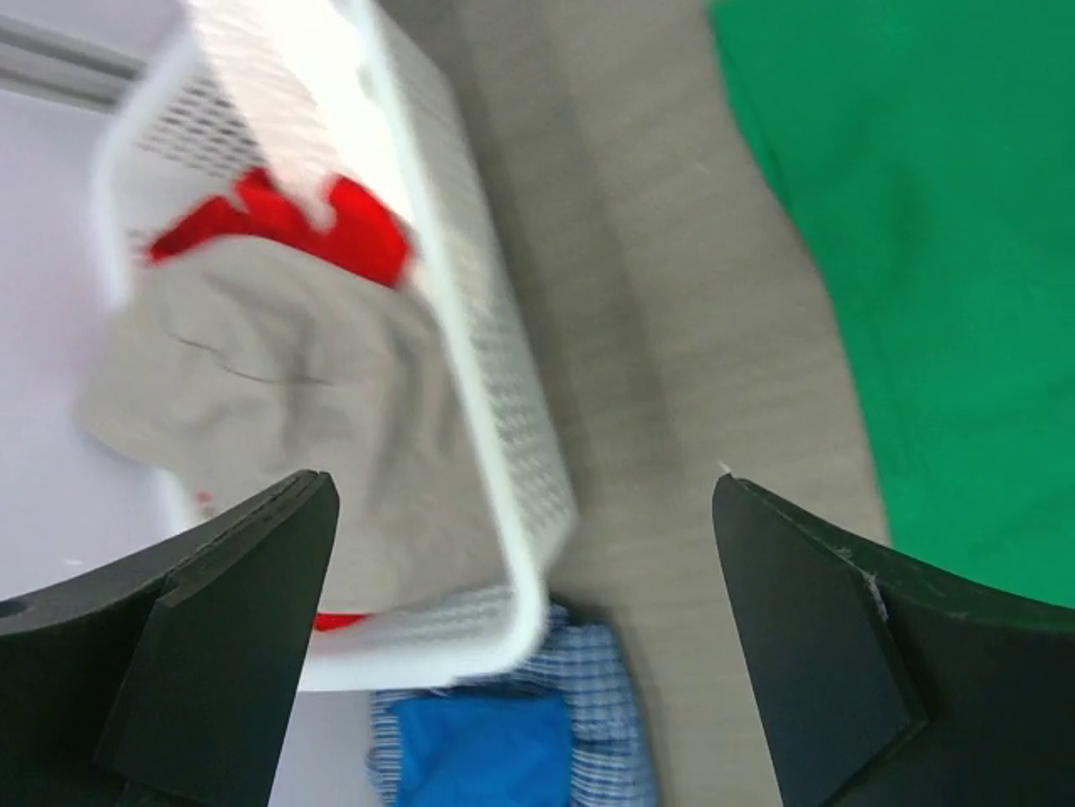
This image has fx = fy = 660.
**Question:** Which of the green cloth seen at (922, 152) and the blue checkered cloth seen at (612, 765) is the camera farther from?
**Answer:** the blue checkered cloth

